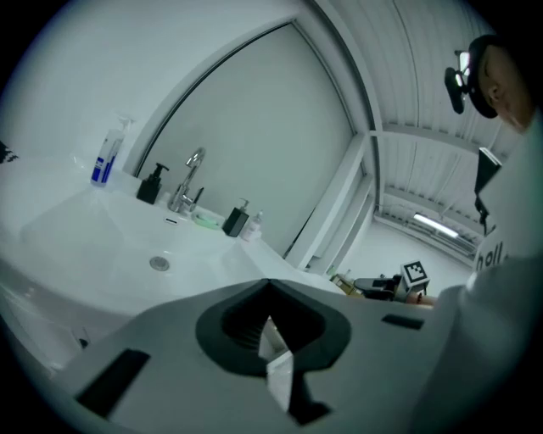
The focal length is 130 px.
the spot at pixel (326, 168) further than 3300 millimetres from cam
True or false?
False
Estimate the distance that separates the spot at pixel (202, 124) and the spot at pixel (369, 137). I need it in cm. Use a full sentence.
The spot at pixel (202, 124) and the spot at pixel (369, 137) sit about 212.9 centimetres from each other.
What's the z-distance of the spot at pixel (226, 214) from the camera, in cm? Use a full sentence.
The spot at pixel (226, 214) sits 86.9 centimetres from the camera.
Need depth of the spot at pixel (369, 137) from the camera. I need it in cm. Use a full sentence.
From the lens, the spot at pixel (369, 137) is about 142.2 centimetres away.
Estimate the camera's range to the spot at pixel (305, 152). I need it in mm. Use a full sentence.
From where the picture was taken, the spot at pixel (305, 152) is about 1058 millimetres away.
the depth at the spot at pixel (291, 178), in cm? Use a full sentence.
Measured from the camera, the spot at pixel (291, 178) is 108.9 centimetres away.
